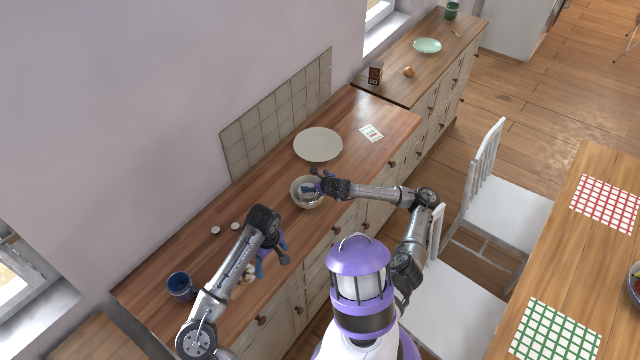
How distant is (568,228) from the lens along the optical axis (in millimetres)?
1801

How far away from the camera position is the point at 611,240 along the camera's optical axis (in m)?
1.759

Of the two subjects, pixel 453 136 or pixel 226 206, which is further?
pixel 453 136

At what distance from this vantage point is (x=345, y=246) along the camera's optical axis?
900 millimetres

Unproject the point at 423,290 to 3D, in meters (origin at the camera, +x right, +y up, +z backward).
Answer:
(0.496, -0.530, -1.929)

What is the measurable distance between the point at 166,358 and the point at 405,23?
2.352 metres

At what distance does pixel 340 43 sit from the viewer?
1993 mm

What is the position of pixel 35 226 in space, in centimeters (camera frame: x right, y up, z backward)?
(-77.9, -12.7, -110.1)

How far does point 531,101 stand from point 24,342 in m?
3.792

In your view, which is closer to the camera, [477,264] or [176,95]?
[176,95]

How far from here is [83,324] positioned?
54.56 inches

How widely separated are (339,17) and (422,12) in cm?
106.9

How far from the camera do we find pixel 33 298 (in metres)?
1.361

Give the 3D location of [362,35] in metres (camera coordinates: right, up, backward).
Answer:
(0.226, 0.770, -2.143)

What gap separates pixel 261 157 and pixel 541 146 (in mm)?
2418

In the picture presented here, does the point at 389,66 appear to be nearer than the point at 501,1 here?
Yes

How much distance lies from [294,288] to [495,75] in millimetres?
3074

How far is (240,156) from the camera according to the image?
172.4cm

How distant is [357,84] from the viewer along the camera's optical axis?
2211 millimetres

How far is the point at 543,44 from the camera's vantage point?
4120 mm

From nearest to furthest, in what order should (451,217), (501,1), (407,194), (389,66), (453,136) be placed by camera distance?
(407,194)
(389,66)
(451,217)
(453,136)
(501,1)

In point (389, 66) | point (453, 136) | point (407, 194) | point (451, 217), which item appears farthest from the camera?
point (453, 136)

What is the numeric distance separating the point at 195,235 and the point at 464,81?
2255 millimetres
